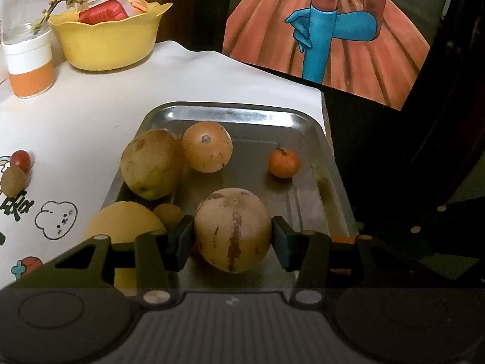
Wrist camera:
**Question:** Not the pixel distance, the real one: how far is the dull green-brown pear located at (151, 164) from the tray located at (314, 126)?
**Answer:** 19.4 cm

**Question:** Please report the distance between the lens and the tray located at (314, 126).
**Answer:** 29.2 cm

**Question:** will need to grip the small mandarin located at (284, 162), how wide is it
**Answer:** 3.0 cm

**Question:** Camera distance of the small mandarin located at (284, 162)?
**Answer:** 23.2 cm

**Question:** what is distance of the tomato located at (21, 159) to the camera
**Answer:** 19.0 cm

